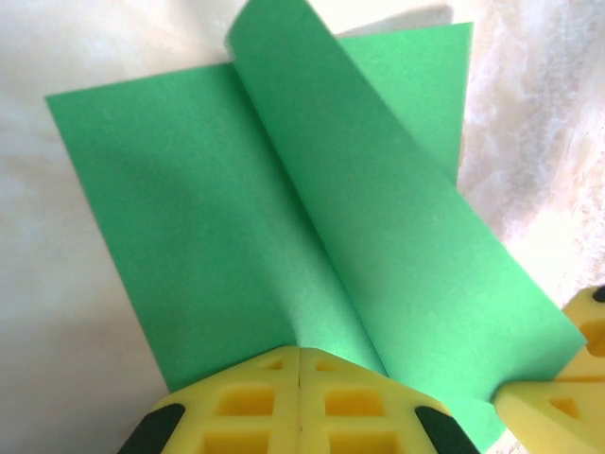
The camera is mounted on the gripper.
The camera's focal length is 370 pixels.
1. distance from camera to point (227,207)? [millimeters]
I'd say 69 millimeters.
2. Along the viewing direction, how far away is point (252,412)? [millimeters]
Depth: 72 millimeters.
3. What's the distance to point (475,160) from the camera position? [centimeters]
Looks like 12.6 centimeters.
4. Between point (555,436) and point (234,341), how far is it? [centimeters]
Just about 7.5 centimeters.
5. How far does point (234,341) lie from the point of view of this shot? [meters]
About 0.077 meters from the camera.
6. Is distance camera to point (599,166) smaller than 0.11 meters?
Nope.
